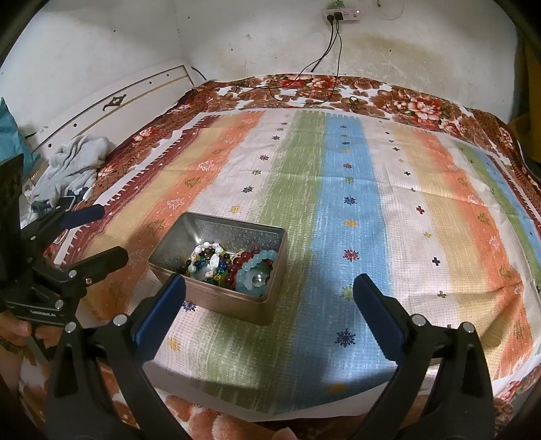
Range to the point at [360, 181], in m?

0.382

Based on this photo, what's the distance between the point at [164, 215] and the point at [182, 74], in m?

1.160

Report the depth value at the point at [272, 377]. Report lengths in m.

0.170

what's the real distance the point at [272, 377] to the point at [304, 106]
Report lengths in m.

0.824

